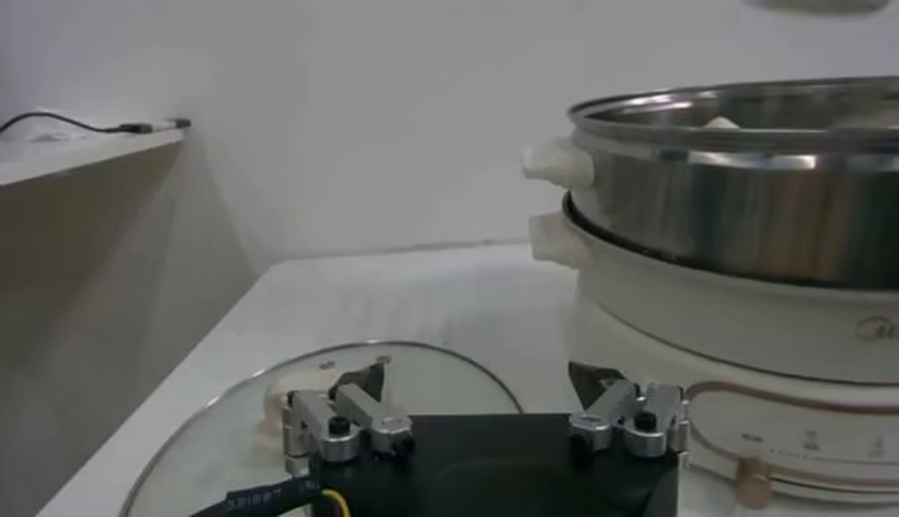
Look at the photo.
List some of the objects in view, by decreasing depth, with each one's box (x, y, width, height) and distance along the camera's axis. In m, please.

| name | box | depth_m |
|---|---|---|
| glass pot lid | [121, 341, 400, 176] | 0.369 |
| white electric cooker | [524, 140, 375, 369] | 0.244 |
| stainless steel steamer pot | [525, 77, 374, 212] | 0.211 |

